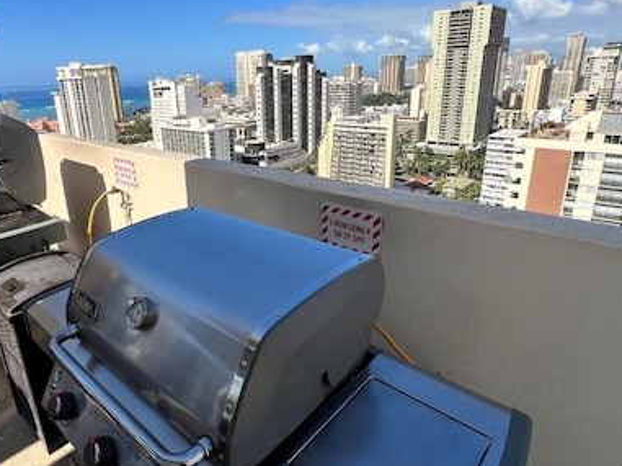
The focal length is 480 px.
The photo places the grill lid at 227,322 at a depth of 3.3 feet.
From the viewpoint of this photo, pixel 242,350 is 3.2 feet away.
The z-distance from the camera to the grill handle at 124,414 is 3.5 feet.
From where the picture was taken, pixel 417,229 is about 4.9 feet away.
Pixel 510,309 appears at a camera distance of 4.5 feet.
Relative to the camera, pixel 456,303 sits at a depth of 4.8 feet.
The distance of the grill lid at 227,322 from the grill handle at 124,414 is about 1.0 feet.
